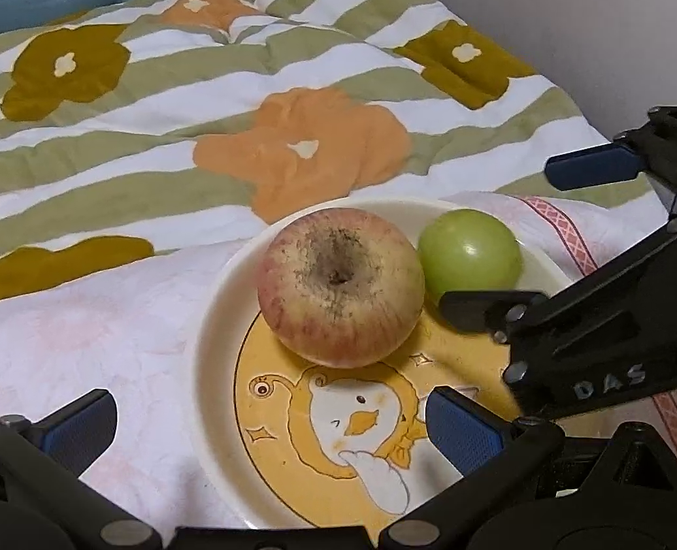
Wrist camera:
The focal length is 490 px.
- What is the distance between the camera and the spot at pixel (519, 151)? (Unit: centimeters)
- Approximately 60.5 centimeters
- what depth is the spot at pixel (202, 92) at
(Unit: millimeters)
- Approximately 657 millimeters
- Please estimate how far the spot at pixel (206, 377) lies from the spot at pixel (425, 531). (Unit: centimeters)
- Approximately 16.2 centimeters
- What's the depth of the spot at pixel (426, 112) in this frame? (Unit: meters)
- Approximately 0.663 meters
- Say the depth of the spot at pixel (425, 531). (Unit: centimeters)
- Approximately 6.3 centimeters
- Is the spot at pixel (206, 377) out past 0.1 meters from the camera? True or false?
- True
